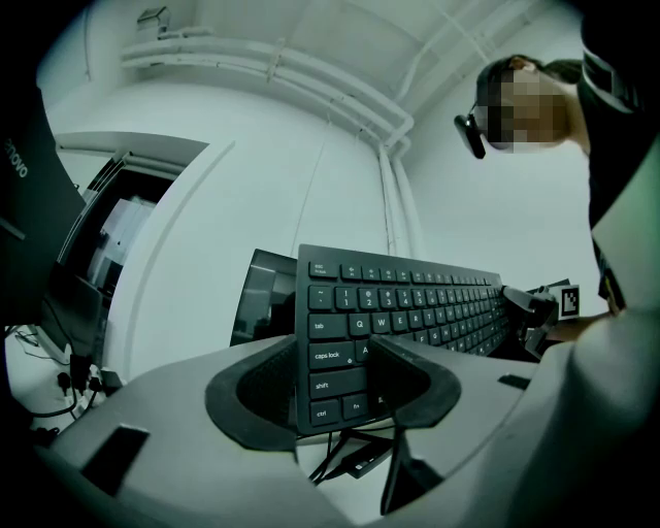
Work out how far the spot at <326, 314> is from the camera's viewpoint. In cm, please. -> 10.0 centimeters
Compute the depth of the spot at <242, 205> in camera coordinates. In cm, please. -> 56.1 centimeters
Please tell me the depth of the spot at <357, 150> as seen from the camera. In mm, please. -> 1194 millimeters
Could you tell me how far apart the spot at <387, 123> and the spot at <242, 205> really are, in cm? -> 152.5 centimeters
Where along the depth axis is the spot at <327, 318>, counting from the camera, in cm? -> 9.9 centimeters
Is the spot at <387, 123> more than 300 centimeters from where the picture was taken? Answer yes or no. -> no
